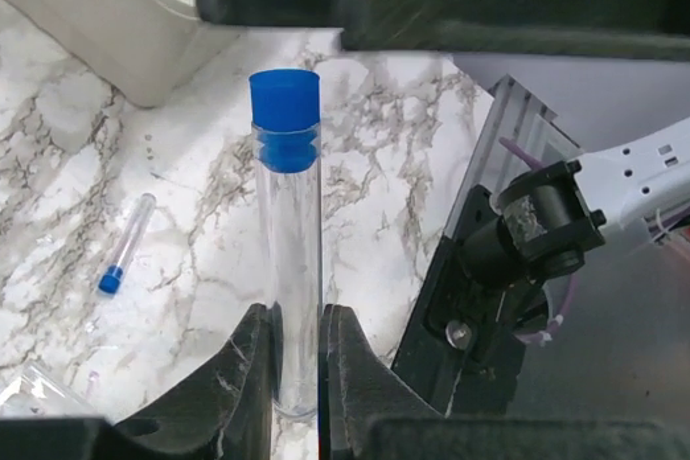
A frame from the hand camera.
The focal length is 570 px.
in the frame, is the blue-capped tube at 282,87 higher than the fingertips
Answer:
Yes.
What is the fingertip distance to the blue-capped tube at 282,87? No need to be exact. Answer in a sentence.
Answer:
The blue-capped tube at 282,87 lies roughly 0.07 m from the fingertips.
